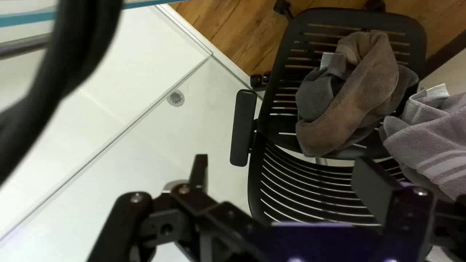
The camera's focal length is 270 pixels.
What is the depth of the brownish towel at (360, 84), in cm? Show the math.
Real span: about 40.9 cm
Edges: (325, 154), (386, 34)
Apparent span = sqrt((386 - 325)^2 + (154 - 34)^2) = 135 px
Distance = focal length * real span / apparent span = 270 * 40.9 / 135 = 81.8 cm
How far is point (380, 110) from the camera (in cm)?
83.5
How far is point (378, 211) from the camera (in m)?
0.134
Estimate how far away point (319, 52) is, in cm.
84.9
